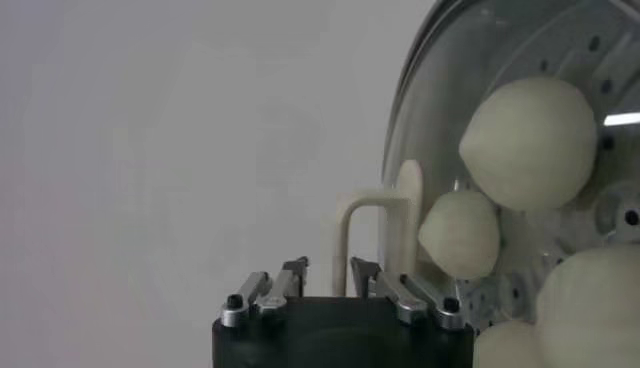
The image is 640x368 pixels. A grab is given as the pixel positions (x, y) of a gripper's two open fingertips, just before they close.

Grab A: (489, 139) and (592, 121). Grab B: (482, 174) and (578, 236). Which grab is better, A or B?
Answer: A

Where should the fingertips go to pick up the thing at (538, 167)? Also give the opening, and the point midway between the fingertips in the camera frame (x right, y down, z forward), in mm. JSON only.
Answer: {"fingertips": [[515, 219], [528, 67]], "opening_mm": 88, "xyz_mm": [116, -23, 190]}

